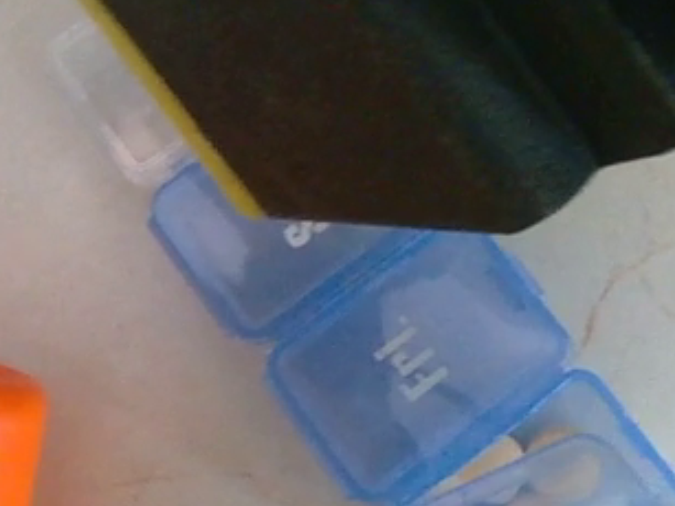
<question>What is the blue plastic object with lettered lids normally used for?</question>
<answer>Organizing pills by day</answer>
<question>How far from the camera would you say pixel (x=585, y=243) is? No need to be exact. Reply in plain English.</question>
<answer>Pixel (x=585, y=243) sits 15 centimeters from the camera.</answer>
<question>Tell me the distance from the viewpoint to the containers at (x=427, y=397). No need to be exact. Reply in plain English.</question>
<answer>The camera is separated from the containers at (x=427, y=397) by 13 centimeters.</answer>
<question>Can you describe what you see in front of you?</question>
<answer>A translucent pill organizer with mostly blue compartments lies diagonally on a pale, off-white surface, and a few beige pills show in the compartment at the bottom right. A large dark shape with a yellow edge covers part of the view from the top. A bright orange object pokes in at the left edge.</answer>
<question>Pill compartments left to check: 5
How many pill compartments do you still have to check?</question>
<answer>I have 5 compartments left to check.</answer>
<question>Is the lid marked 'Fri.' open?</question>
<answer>No, it's closed.</answer>
